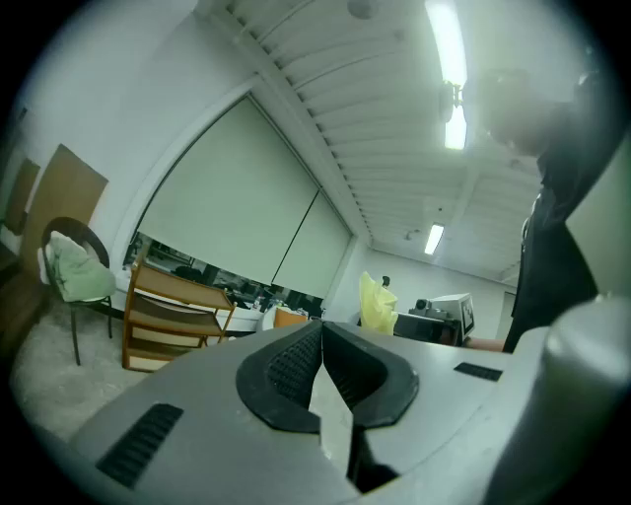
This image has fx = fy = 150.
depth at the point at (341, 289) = 3.51 meters
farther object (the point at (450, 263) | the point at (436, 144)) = the point at (450, 263)
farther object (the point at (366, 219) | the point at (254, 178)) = the point at (366, 219)
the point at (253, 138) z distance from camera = 1.39 meters
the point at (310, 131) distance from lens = 1.61 meters
